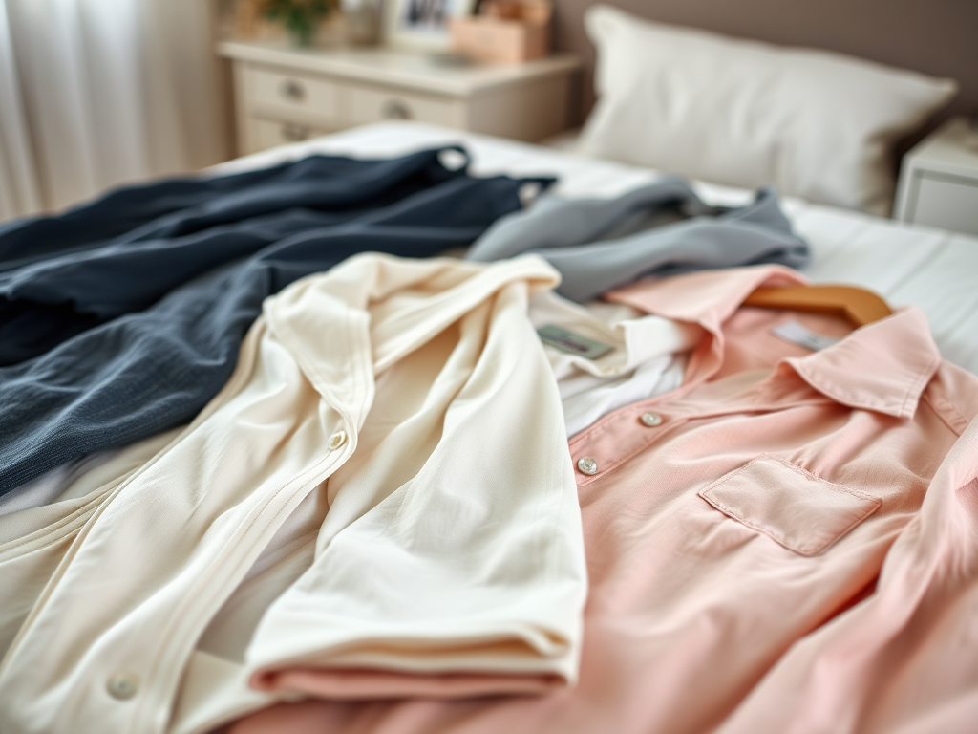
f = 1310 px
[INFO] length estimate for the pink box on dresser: 0.19 meters
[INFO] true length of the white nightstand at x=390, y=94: 0.64 meters
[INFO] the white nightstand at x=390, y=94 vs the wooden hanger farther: The white nightstand
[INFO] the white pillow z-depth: 2.06 meters
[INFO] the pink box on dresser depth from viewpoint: 2.51 meters
